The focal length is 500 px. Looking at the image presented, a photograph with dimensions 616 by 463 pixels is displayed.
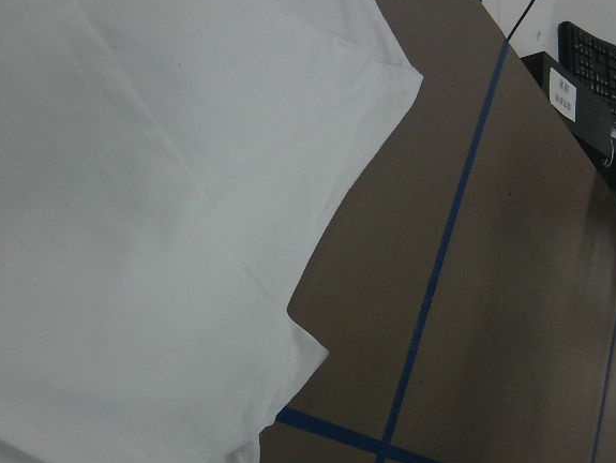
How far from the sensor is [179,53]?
0.875 feet

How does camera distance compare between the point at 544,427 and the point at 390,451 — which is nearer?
the point at 390,451

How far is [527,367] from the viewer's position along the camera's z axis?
51.2 centimetres

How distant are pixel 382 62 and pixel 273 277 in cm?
18.4

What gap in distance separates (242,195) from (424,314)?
194 mm

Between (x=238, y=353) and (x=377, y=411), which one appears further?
(x=377, y=411)

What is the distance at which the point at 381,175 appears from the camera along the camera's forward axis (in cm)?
37.3

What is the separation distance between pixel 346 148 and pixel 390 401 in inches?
7.50

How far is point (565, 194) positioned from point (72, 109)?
0.533 metres

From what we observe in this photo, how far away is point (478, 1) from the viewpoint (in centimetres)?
46.3

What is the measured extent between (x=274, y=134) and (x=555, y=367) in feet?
1.439

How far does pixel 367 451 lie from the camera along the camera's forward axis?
1.176 ft

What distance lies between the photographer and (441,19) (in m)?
0.425

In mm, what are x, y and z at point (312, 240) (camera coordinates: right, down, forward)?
(3, 6, 322)

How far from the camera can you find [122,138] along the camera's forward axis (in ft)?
0.813

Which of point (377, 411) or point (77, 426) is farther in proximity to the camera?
point (377, 411)

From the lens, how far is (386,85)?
373 millimetres

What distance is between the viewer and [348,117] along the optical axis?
34.6 cm

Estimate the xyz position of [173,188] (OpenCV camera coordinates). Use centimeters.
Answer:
(-7.2, -2.3, 26.4)

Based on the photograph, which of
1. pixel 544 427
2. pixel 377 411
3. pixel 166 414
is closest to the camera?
pixel 166 414

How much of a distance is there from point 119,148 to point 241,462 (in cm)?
18.9

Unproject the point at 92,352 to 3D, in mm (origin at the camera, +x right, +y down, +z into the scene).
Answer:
(-103, 57, 237)

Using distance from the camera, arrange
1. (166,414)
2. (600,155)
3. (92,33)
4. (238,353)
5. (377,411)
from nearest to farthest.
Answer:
(92,33)
(166,414)
(238,353)
(377,411)
(600,155)
